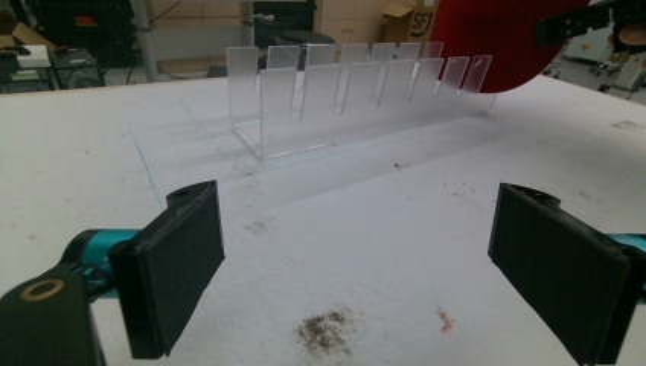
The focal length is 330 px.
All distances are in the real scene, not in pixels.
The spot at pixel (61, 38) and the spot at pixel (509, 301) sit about 111.5 in from each other.
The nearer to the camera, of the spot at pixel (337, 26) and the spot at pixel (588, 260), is the spot at pixel (588, 260).
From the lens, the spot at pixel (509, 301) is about 6.4 in away.
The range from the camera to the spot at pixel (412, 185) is 9.6 in.
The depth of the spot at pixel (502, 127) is 14.2 in.
